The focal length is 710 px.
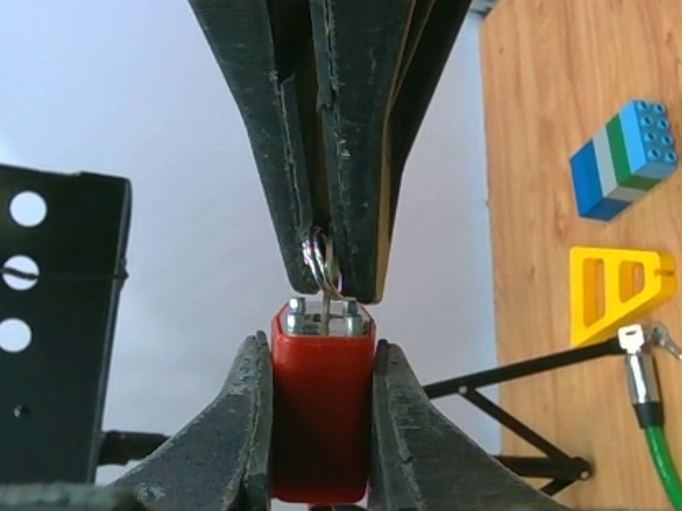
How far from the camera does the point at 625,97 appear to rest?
65.8cm

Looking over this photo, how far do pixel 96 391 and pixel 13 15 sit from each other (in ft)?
1.84

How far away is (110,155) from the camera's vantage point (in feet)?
2.68

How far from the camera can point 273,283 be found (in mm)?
822

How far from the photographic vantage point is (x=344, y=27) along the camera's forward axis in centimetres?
10.2

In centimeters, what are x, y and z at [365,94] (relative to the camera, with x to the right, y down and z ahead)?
(0.4, -2.4, 10.8)

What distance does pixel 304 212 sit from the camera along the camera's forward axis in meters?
0.12

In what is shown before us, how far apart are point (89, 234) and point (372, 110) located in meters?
0.40

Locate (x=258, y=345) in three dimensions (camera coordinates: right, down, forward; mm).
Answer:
(-16, 18, 138)

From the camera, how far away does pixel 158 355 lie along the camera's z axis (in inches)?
30.01

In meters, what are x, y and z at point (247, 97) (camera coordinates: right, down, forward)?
(-0.015, -0.025, 0.111)

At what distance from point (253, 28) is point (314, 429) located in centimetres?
6.5

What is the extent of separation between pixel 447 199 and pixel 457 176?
0.04 metres

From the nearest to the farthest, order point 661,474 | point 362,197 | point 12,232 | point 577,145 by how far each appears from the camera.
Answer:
point 362,197, point 12,232, point 661,474, point 577,145

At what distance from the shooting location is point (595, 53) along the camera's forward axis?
2.347ft

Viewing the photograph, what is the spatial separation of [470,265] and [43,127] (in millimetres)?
532

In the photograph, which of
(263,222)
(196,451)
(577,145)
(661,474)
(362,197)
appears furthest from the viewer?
(263,222)

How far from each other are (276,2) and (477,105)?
35.72 inches

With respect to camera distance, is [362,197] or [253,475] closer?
[253,475]

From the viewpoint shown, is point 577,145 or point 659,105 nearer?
point 659,105

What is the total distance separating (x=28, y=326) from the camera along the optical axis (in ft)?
1.54

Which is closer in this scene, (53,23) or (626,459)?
(626,459)

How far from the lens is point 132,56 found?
0.86 meters
